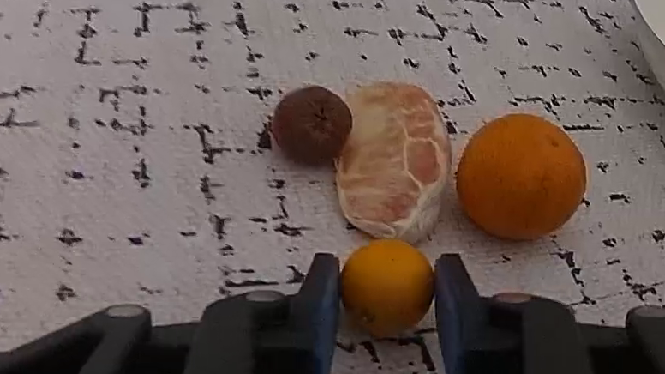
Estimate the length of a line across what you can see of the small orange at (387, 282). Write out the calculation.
True size: about 2.3 cm
Edge pixels: (387, 239), (387, 337)
Apparent size = 337 - 239 = 98 px
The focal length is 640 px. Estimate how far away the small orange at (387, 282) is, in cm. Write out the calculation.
Distance from the camera = focal length * true size / apparent size = 640 * 2.3 / 98 = 15.0 cm
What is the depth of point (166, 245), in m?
0.17
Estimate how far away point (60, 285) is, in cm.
15.0
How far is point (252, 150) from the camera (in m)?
0.21
